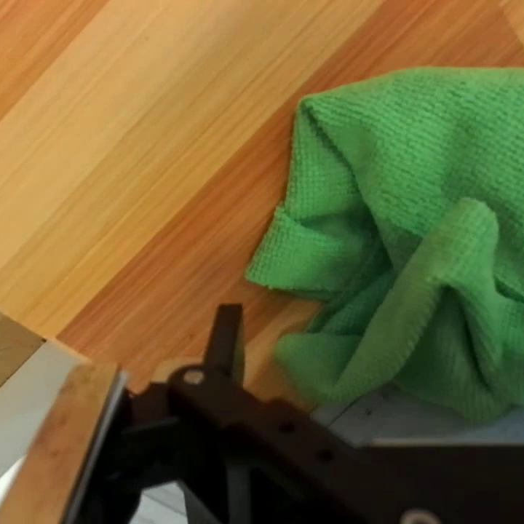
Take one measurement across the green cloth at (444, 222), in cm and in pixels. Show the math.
Real size: about 10.6 cm
Endpoints: (425, 400), (461, 68)
Apparent size = sqrt((461 - 425)^2 + (400 - 68)^2) = 334 px
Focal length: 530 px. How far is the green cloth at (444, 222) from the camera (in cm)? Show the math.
Depth = focal length * real size / apparent size = 530 * 10.6 / 334 = 16.8 cm
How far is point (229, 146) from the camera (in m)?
0.179
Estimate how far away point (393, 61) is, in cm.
18.0
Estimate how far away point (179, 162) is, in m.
0.177
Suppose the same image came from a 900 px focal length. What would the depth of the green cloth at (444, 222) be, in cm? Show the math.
Depth = focal length * real size / apparent size = 900 * 10.6 / 334 = 28.6 cm
